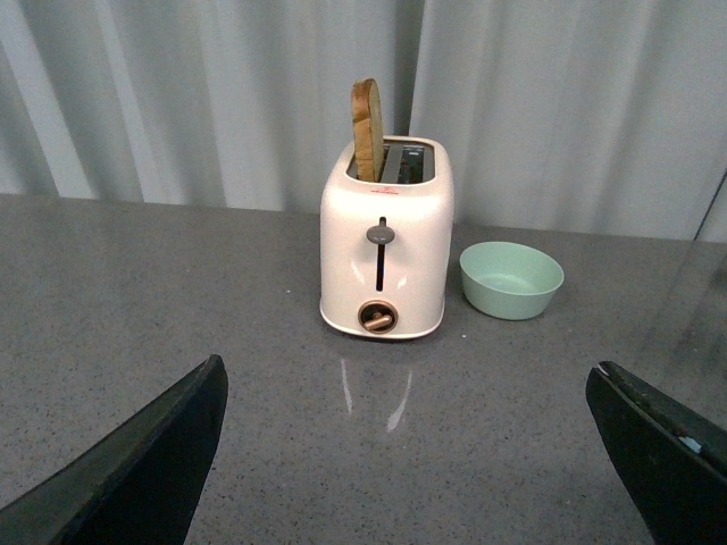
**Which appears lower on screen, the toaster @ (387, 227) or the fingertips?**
The fingertips

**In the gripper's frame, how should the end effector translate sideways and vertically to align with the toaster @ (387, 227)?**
Right by 13 millimetres, down by 86 millimetres

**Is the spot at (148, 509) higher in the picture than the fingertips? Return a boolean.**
False

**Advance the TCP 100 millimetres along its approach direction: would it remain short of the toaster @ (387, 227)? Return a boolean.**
True

